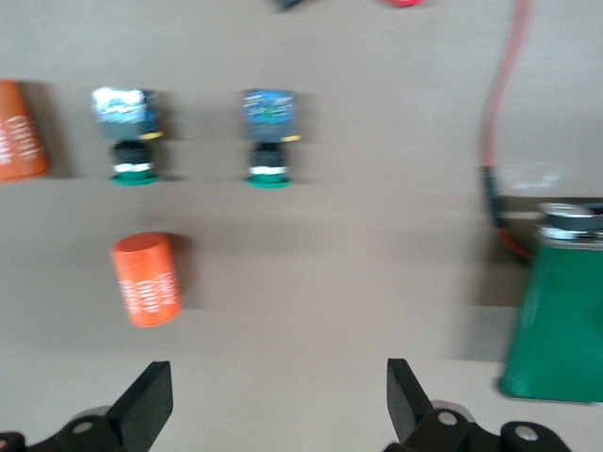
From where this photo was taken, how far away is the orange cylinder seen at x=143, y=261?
Relative to the camera, the orange cylinder seen at x=143, y=261 sits at a depth of 32.7 cm.
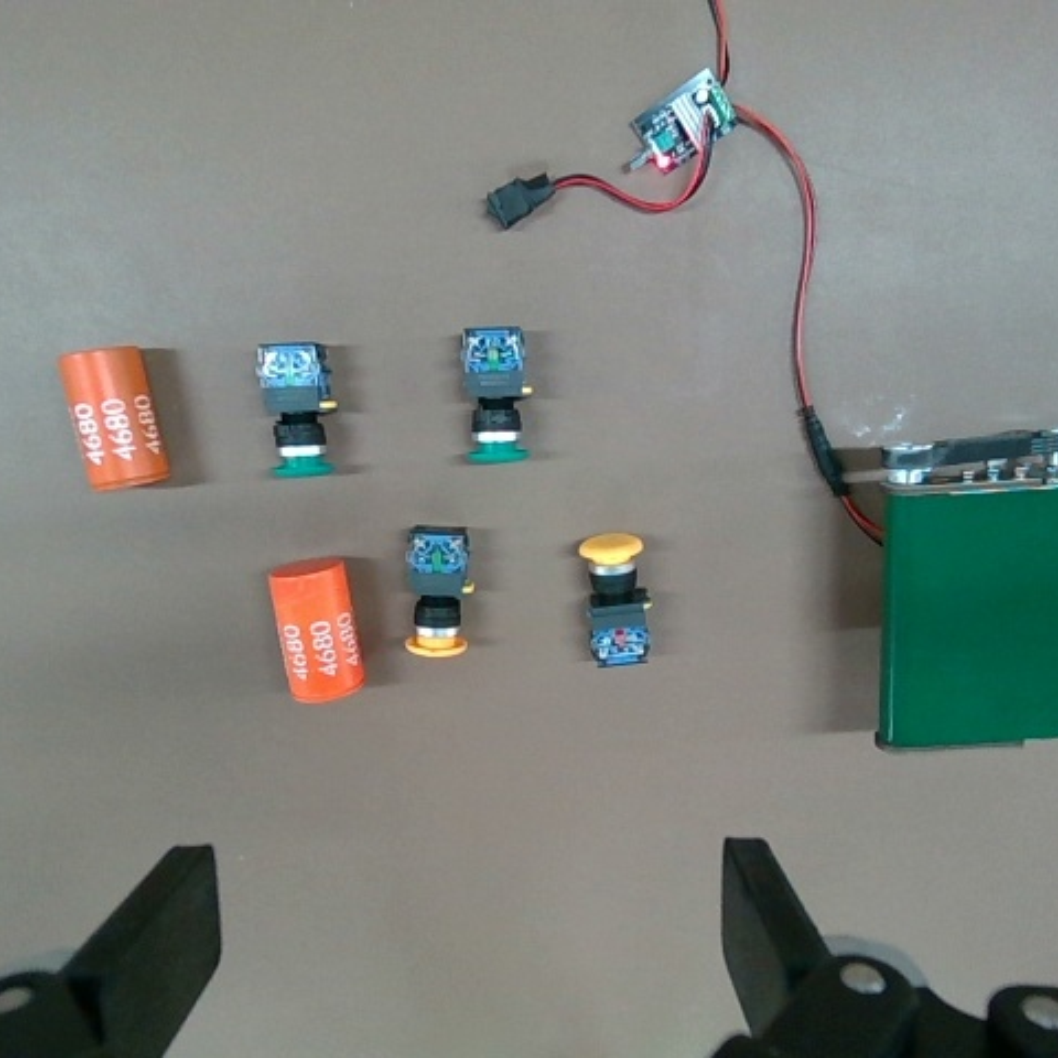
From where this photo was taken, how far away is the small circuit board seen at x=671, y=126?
Relative to the camera, the small circuit board seen at x=671, y=126 sits at a depth of 47.8 cm.
